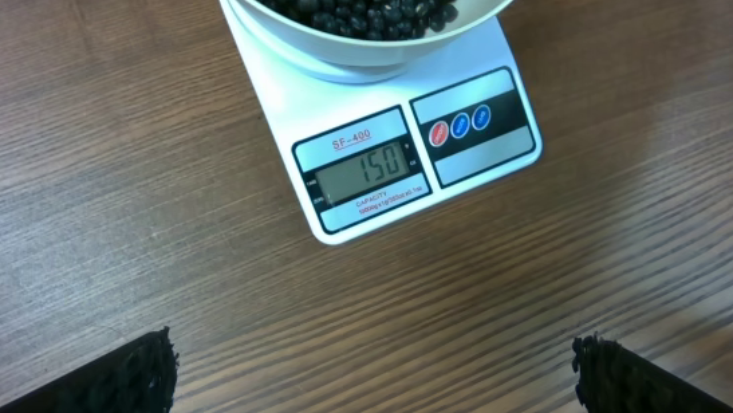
How far is it, along the gripper's heading, from the fingertips to the scale at pixel [395, 136]? A rough figure will do.
Roughly 17 cm.

How far are the pincers' tips from the display at pixel [373, 168]? A rough figure will do.
Roughly 17 cm.

